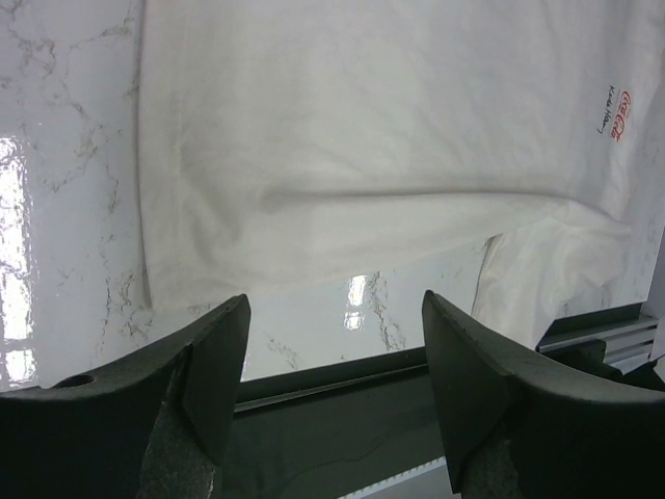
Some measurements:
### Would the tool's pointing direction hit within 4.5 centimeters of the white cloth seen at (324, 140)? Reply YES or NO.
NO

